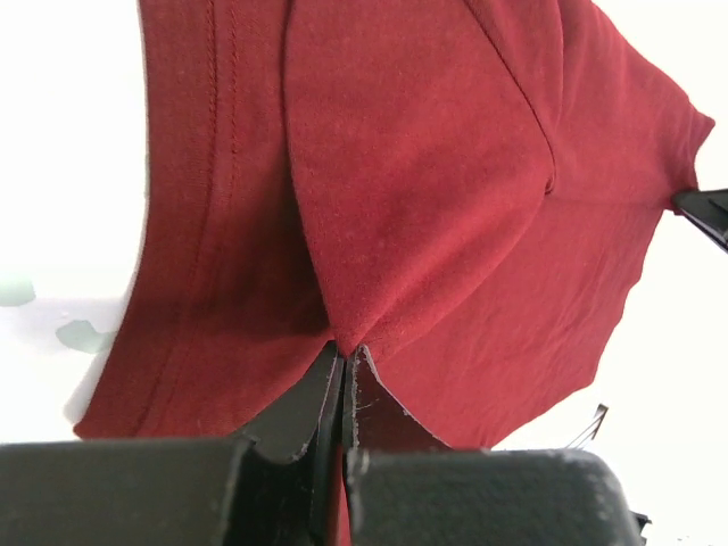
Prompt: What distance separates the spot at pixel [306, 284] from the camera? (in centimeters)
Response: Its depth is about 18 cm.

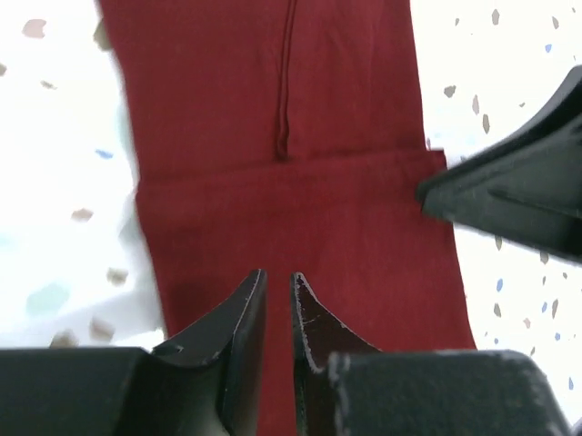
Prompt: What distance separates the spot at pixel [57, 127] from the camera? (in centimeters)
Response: Its depth is about 17 cm.

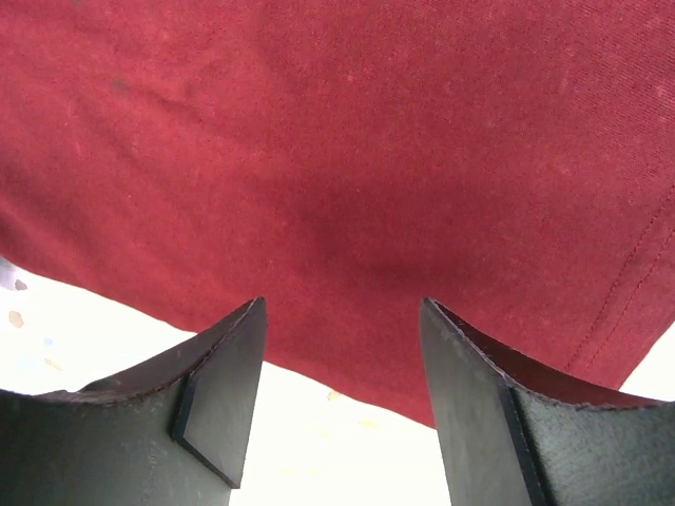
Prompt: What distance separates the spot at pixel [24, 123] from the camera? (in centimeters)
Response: Its depth is about 19 cm.

